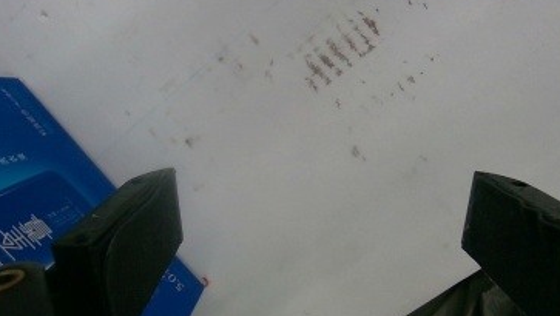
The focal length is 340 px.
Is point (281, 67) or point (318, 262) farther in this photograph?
point (318, 262)

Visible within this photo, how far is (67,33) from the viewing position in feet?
0.912

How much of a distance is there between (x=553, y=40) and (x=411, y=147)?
5.31 inches

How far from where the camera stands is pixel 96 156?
296 mm

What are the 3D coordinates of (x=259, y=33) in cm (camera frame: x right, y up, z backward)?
(-1.6, 10.1, -27.1)

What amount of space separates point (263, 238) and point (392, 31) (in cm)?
20.8

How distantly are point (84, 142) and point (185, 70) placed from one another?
0.112 meters

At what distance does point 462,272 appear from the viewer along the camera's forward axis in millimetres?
303

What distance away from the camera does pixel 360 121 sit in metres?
0.280

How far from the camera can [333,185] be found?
0.293 m

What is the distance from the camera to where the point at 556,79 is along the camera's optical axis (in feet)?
0.865

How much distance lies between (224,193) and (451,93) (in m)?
0.210

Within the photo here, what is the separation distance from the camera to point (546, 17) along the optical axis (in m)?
0.255

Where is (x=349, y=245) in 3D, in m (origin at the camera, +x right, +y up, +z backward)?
(0.064, -0.080, -0.304)

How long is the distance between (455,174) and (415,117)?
6.2 centimetres

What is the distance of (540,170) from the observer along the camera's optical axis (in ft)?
0.918

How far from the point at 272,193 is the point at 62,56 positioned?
21.1 cm

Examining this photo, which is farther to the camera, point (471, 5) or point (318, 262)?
point (318, 262)

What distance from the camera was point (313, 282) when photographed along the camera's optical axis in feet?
1.026

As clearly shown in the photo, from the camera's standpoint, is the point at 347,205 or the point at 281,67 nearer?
the point at 281,67

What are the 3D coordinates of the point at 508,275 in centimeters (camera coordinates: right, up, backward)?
(5.3, -2.7, -7.6)
